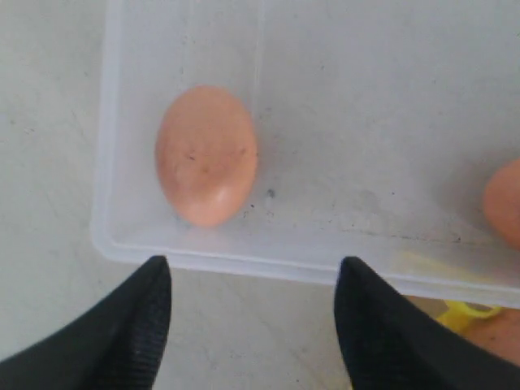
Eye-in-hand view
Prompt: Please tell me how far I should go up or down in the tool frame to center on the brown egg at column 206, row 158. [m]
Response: up: 0.027 m

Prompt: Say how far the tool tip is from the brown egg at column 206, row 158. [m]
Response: roughly 0.053 m

